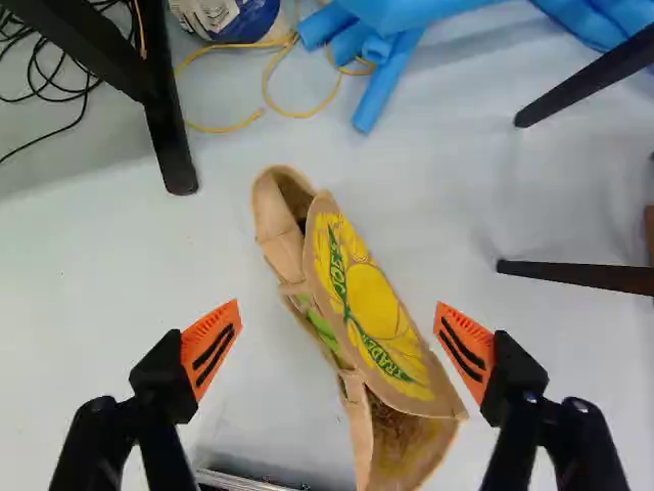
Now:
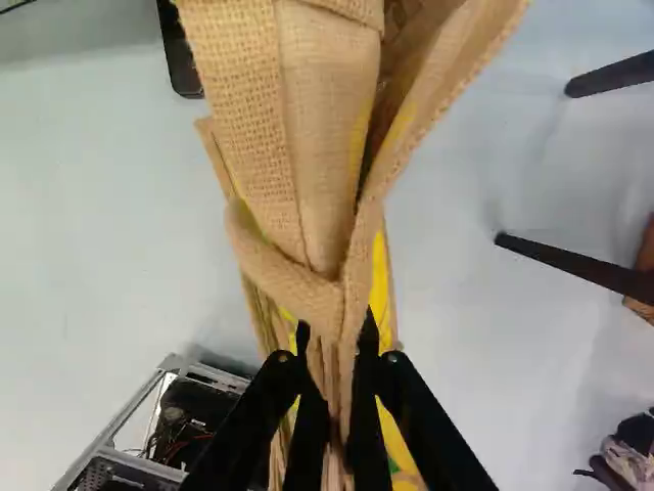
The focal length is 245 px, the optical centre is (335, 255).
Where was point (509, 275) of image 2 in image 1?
[524, 301]
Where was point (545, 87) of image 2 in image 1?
[493, 125]
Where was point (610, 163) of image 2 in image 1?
[581, 173]
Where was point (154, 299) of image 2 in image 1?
hidden
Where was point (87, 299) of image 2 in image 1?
hidden
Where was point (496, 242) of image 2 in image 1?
[498, 270]
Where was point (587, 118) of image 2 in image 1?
[543, 141]
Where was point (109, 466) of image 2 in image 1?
out of view
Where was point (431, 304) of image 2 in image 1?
hidden
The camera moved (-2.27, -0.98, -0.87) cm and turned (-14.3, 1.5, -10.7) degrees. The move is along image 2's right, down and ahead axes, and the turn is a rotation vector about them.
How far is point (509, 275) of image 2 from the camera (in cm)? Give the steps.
Same point in image 1: (524, 301)
Lens distortion: small
Without the rotation = (524, 301) rotated by (14.3, -1.5, 10.7) degrees = (503, 271)
Shift in x = 503 − 509 = -6 px, too small to triangulate
Depth by eye ≈ 68.6 cm
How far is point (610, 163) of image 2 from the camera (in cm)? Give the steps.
Same point in image 1: (581, 173)
Lens distortion: too large to triangulate
Depth by eye ≈ 60.9 cm
